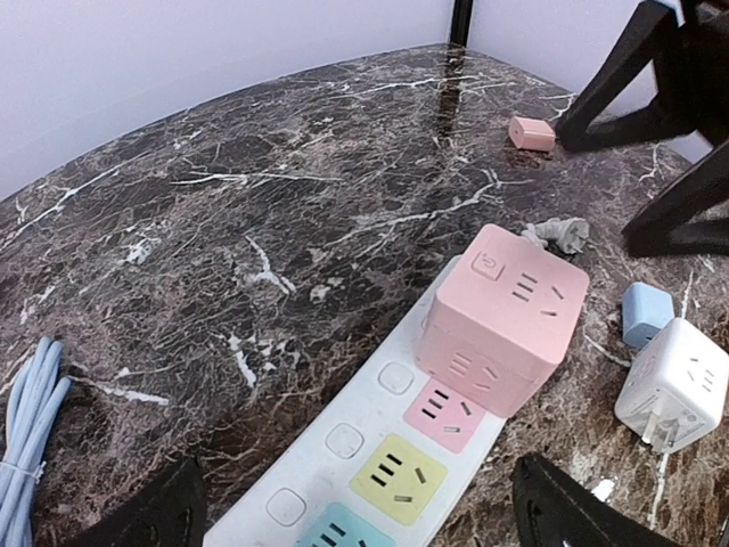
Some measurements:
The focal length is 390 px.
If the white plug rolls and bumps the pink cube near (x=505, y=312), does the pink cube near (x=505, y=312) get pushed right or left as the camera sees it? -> left
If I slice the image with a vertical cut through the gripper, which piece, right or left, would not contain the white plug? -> left
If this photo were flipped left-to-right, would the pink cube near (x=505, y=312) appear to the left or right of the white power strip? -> left
